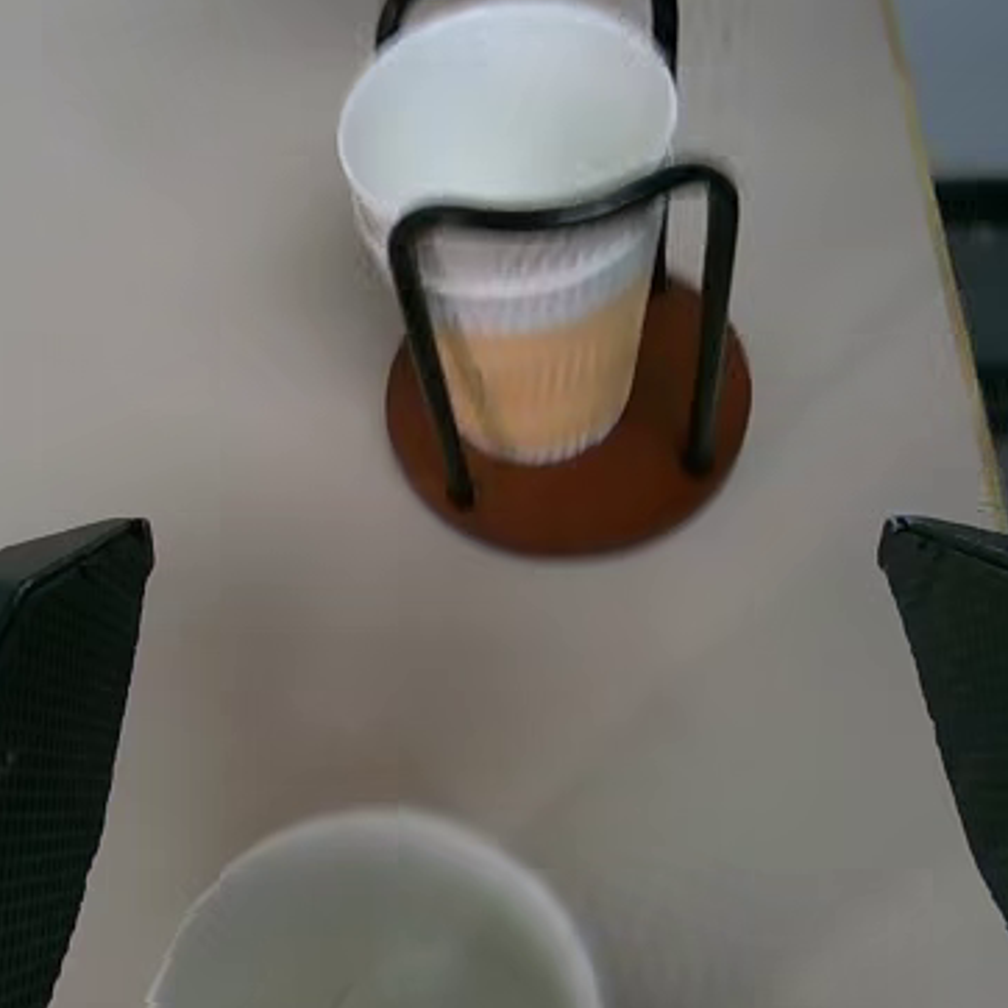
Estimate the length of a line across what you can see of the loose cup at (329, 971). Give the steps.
Real size ≈ 7.2 cm
Edge pixels: (160, 971), (594, 971)
Apparent size = 594 - 160 = 434 px
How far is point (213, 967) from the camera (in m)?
0.187
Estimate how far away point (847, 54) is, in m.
0.368
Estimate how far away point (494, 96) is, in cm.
25.1
